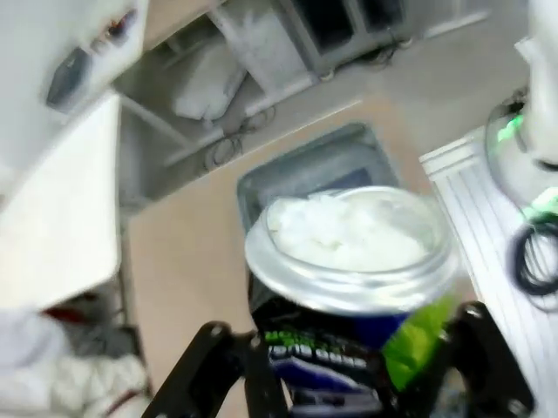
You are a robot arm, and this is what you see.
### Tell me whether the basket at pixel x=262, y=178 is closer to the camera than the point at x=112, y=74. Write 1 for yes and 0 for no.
1

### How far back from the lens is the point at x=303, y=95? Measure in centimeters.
165.4 centimeters

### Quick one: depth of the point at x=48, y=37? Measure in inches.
53.1 inches

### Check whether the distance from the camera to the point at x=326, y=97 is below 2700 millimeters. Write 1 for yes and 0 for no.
1

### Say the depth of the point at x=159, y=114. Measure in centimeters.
202.9 centimeters

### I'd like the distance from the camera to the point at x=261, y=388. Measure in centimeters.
8.3 centimeters

